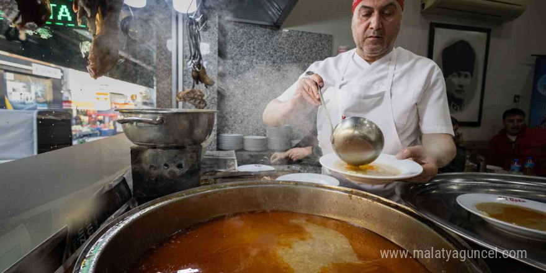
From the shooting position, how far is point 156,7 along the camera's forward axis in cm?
228

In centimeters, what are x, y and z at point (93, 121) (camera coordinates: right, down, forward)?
(-84, -7, 116)

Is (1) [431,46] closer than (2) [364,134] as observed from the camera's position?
No

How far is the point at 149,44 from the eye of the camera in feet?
7.43

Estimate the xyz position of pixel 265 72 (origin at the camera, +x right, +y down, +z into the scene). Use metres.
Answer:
(-0.09, -0.78, 3.05)

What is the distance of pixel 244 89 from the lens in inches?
119

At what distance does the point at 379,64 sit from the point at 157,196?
1599mm

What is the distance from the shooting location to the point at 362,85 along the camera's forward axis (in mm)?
1747

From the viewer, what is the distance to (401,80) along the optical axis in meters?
1.68

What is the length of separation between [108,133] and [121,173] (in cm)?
31

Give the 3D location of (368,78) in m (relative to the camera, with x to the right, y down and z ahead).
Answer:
(0.67, -0.41, 1.76)

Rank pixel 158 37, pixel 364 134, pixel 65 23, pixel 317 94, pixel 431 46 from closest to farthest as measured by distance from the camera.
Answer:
pixel 65 23 < pixel 364 134 < pixel 317 94 < pixel 158 37 < pixel 431 46

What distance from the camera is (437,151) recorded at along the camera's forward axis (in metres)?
1.59

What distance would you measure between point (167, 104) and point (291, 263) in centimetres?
243

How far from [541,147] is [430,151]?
344cm

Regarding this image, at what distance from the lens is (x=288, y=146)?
2750mm

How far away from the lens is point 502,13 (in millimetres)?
3627

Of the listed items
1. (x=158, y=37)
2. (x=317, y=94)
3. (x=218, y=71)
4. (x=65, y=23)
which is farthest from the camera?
(x=218, y=71)

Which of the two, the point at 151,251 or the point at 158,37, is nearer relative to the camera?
the point at 151,251

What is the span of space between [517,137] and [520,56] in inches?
60.6

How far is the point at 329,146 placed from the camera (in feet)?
6.22

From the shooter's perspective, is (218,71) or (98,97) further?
(218,71)

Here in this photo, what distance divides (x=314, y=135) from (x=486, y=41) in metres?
3.67
